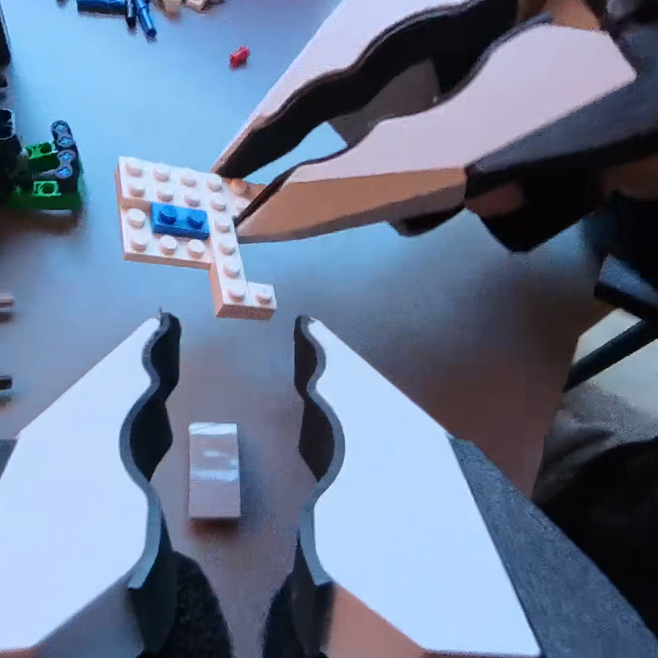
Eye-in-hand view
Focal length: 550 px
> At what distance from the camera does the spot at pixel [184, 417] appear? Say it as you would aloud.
one hundred eighty-three millimetres
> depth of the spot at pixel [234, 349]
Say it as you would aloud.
two hundred three millimetres
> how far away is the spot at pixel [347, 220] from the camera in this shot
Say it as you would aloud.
one hundred fifty-eight millimetres
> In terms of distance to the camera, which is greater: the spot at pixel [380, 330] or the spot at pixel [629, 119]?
the spot at pixel [380, 330]
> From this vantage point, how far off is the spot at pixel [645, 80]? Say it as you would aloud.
one hundred forty-five millimetres
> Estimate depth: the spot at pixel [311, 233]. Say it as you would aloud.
one hundred sixty-three millimetres
